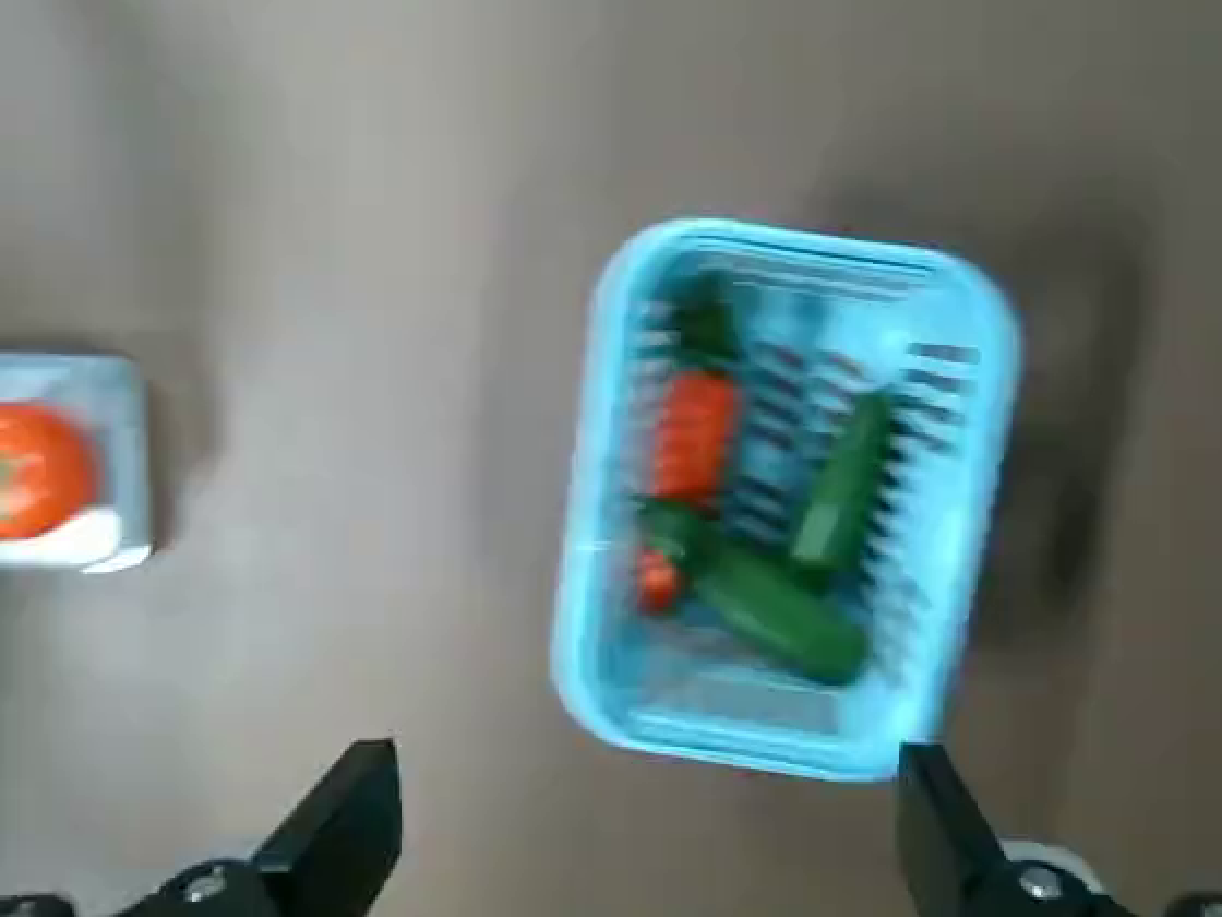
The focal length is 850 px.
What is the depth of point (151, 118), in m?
0.557
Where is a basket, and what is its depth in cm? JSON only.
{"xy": [841, 317], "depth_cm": 55.6}
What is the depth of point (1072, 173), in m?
0.538
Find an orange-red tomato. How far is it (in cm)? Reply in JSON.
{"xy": [46, 455], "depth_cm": 51.1}
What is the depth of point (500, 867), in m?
0.630
